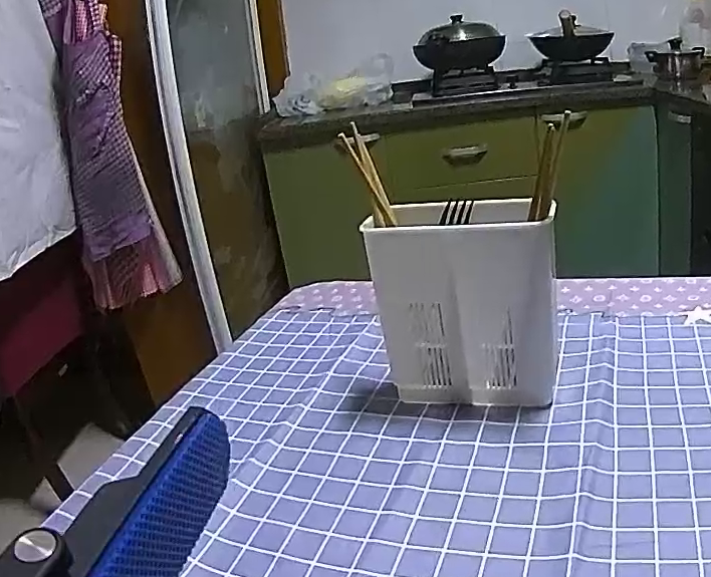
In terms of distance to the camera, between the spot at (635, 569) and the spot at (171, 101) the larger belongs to the spot at (171, 101).
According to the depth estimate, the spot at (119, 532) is 0.09 metres from the camera.
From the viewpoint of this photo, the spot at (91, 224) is 1.44 metres away.
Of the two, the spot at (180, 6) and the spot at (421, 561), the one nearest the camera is the spot at (421, 561).
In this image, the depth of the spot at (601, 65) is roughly 1.90 metres.
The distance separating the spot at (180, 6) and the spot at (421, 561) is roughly 1.49 metres.
